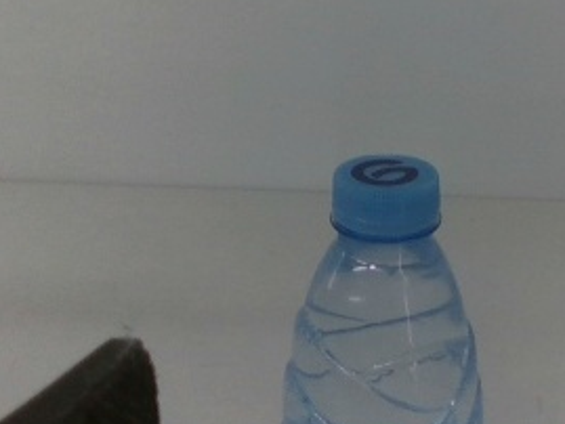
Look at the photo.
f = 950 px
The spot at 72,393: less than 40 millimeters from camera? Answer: nope
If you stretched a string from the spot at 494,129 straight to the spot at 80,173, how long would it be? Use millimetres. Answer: 290
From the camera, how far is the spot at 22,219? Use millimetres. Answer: 625
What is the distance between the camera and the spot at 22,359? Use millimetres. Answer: 471
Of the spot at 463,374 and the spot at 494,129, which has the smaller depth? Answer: spot at 463,374
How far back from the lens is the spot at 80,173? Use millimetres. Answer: 689
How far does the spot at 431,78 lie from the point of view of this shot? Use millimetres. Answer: 620
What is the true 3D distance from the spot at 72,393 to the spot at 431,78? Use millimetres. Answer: 541
